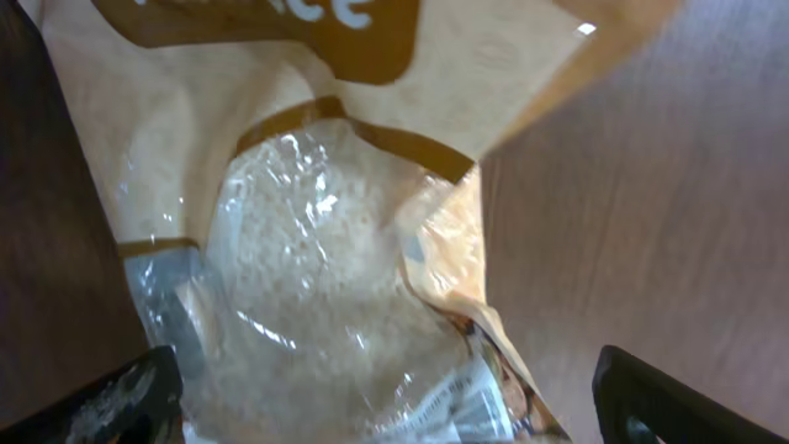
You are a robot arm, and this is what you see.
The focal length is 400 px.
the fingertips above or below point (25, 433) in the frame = above
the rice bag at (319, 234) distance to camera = 4.2 in
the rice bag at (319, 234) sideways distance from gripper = left: 0.7 in
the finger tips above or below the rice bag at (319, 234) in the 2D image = below
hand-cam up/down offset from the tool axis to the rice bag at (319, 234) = up: 0.9 in
